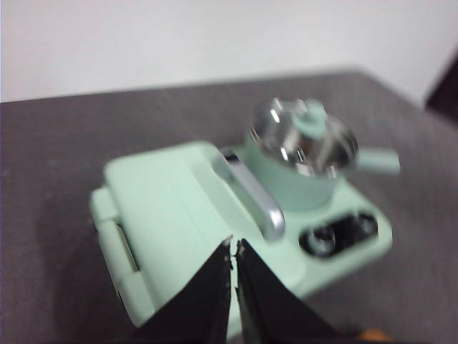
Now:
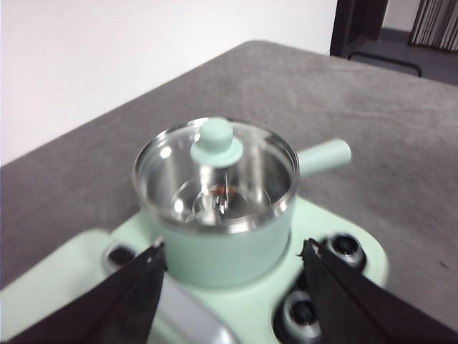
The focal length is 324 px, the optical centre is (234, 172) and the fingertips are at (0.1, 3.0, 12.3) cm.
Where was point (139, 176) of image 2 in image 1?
[254, 118]
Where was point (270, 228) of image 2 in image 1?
[321, 184]
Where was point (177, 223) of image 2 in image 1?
[270, 152]
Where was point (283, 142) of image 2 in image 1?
[353, 139]
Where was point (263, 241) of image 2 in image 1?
[314, 190]
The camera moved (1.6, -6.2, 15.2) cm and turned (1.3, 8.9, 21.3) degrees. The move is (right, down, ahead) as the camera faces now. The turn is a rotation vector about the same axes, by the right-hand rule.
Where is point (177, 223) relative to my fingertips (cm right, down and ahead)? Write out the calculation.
Match in image 1: (270, 152)
Lens distortion: small
Corrected for the turn = (270, 152) rotated by (-1.3, -8.9, -21.3) degrees = (212, 157)
Disparity in y = 157 − 223 = -66 px
Pixels from centre = 157 − 172 = -15 px
Depth = (focal length × move down − pixels from centre × move ahead) ÷ disparity = (324 × (-6.2) − (-15) × 15.2) ÷ (-66) = (-2008.8 − (-228)) ÷ (-66) = -1780.8 ÷ (-66) = 27.0 cm
Right of the camera = (x − centre x) × depth ÷ focal length = (177 − 234) × 27.0 ÷ 324 = -4.8 cm
Down from the camera = (y − centre y) × depth ÷ focal length = (223 − 172) × 27.0 ÷ 324 = 4.2 cm
Offset = (right, down, depth) − fingertips = (-4.8, 4.2, 27.0) − (0.1, 3.0, 12.3) = (-4.9, 1.2, 14.7) cm
Is that point where the fingertips would close? no
